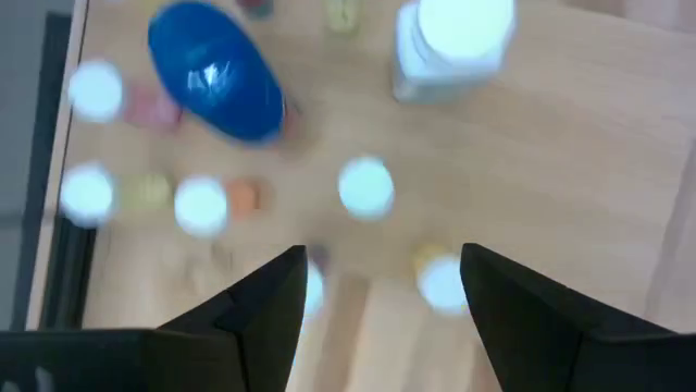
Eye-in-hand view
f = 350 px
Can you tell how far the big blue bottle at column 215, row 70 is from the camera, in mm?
About 133 mm
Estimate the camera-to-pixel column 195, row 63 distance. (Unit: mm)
About 132 mm
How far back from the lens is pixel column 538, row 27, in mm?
About 220 mm
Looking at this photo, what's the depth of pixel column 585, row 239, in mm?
About 228 mm
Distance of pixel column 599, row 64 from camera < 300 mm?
Yes
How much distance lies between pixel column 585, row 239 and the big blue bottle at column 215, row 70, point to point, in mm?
About 237 mm
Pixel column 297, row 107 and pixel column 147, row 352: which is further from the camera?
Pixel column 297, row 107
